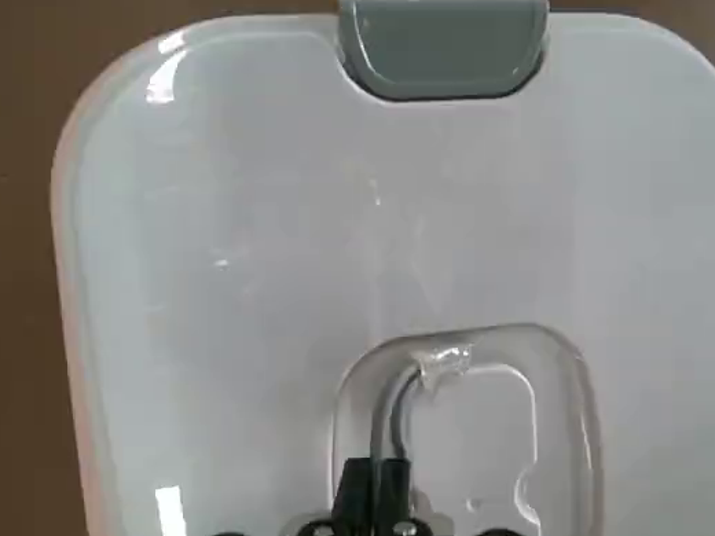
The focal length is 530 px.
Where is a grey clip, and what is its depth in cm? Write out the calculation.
Location: (443, 47)
Endpoints: (341, 48), (543, 48)
Apparent size = 543 - 341 = 202 px
Physical size ~ 6.4 cm
Depth = focal length * physical size / apparent size = 530 * 6.4 / 202 = 16.8 cm
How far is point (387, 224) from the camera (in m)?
0.17
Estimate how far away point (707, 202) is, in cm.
19.3
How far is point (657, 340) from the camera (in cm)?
19.5
